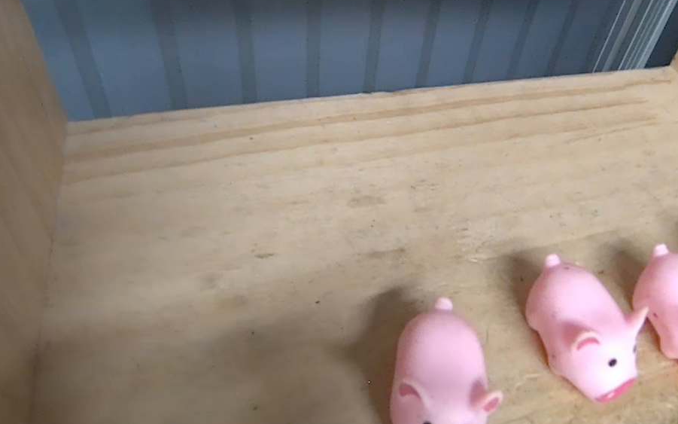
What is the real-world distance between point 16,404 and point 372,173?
0.503 feet

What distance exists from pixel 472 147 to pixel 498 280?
7.9 cm

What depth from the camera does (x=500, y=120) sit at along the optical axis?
0.906 ft

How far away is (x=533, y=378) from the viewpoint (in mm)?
181

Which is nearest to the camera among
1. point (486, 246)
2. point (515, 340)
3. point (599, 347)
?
point (599, 347)

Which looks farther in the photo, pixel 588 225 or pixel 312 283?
pixel 588 225

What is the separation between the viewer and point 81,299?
0.20 meters

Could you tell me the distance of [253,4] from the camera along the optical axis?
0.40 meters

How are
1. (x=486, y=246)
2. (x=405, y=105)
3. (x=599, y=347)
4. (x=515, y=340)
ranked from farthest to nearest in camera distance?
(x=405, y=105) → (x=486, y=246) → (x=515, y=340) → (x=599, y=347)

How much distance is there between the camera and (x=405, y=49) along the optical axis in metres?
0.47

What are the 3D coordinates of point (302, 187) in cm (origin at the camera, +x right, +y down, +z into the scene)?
(-1.5, -1.1, 23.7)

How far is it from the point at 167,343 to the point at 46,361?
37 mm

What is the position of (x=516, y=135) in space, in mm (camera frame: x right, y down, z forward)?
(99, -40, 268)

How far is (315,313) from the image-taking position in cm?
19.6

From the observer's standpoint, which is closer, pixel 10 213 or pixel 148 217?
pixel 10 213

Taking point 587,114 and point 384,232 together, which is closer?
point 384,232

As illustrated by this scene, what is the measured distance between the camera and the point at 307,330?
19.2 cm

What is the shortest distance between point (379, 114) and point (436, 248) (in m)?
0.09

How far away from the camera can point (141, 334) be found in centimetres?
18.9

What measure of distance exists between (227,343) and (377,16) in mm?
329

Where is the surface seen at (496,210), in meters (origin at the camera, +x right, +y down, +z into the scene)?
(0.076, -0.001, 0.233)

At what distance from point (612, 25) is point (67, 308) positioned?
580 mm

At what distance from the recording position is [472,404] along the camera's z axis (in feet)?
0.49
